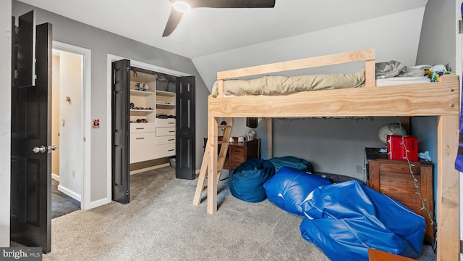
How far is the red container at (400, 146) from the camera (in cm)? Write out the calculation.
Edge pixels: (386, 148), (418, 148)
Real span ≈ 29.0 cm
Span in pixels = 418 - 386 = 32 px
Focal length ≈ 200 px
Distance = focal length * real span / span in pixels = 200 * 29.0 / 32 = 181.2 cm
